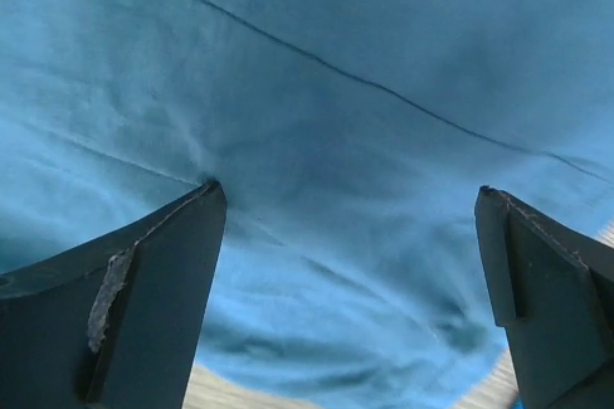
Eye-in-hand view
0.07 m forward along the gripper axis — would that still leave it short of the cloth @ (326, 28)? Reply YES or NO.
NO
What is the lateral distance, with direction, from the gripper tips to the cloth @ (326, 28)? Report lengths in metres.
left by 0.007 m
